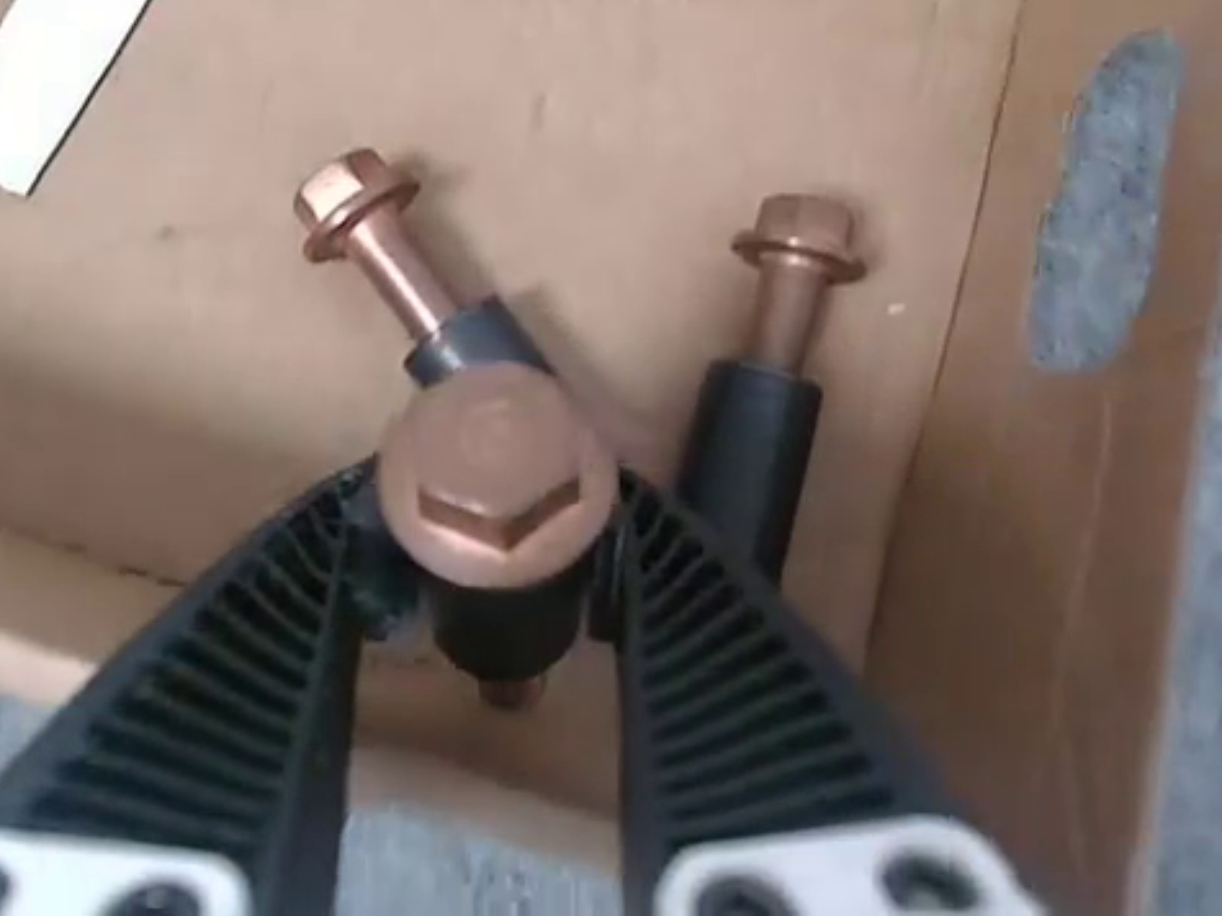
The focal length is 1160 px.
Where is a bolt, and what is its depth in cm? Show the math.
Pixel: (798, 245)
Edge pixels: (794, 193), (805, 354)
Apparent span = √((805 - 794)² + (354 - 193)²) = 161 px
Physical span ≈ 2.5 cm
Depth = focal length × physical span / apparent span = 1160 × 2.5 / 161 = 18.0 cm
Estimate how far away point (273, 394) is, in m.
0.177
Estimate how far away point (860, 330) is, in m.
0.189
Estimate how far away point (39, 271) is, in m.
0.178
